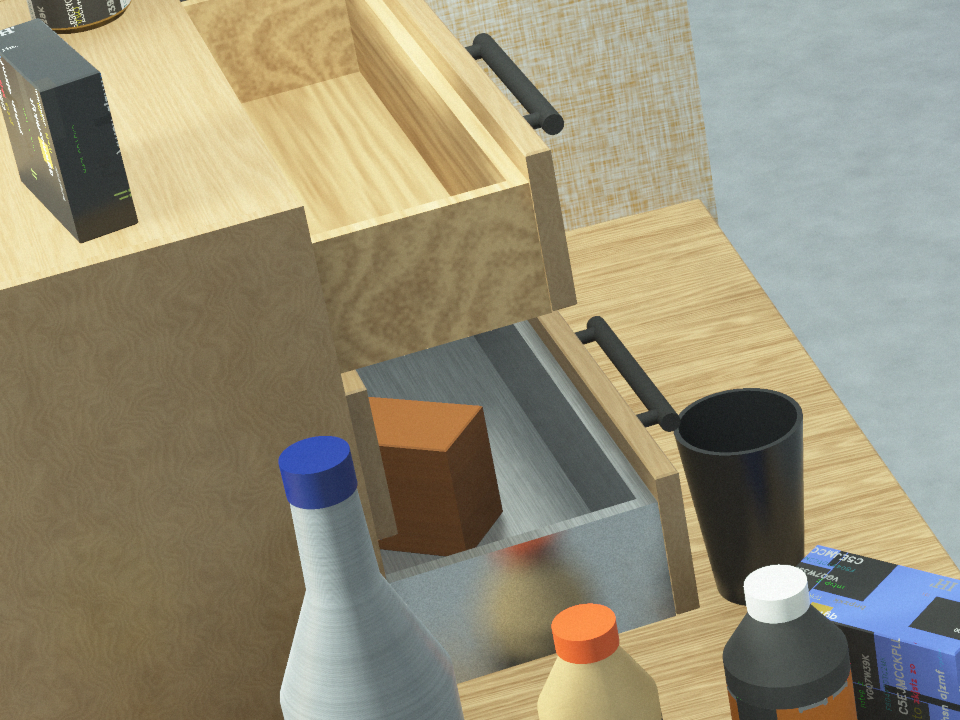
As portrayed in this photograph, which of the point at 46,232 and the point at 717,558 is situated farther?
the point at 717,558

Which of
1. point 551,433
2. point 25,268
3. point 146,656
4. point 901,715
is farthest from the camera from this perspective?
point 551,433

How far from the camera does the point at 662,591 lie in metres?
1.348

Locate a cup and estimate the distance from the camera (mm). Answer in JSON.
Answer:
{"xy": [745, 481], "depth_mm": 1476}

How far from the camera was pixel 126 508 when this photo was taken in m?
1.232

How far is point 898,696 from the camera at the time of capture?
1.372 metres

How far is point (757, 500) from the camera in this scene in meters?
1.483

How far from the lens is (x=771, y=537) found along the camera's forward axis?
1.499m

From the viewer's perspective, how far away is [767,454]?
1469mm

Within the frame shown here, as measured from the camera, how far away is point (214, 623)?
1.269 metres

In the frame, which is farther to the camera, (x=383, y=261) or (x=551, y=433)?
(x=551, y=433)

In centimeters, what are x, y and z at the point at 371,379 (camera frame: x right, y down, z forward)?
(-6.3, 1.1, 161.5)

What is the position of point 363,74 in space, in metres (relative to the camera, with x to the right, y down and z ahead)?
(-0.065, -0.159, 1.541)

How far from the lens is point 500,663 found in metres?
1.339

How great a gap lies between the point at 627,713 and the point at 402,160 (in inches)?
12.81

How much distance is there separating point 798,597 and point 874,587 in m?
0.105

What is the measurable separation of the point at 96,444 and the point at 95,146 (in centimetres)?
13.2

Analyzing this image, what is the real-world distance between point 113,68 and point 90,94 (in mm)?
204

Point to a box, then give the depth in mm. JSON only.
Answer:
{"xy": [63, 132], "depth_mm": 1176}
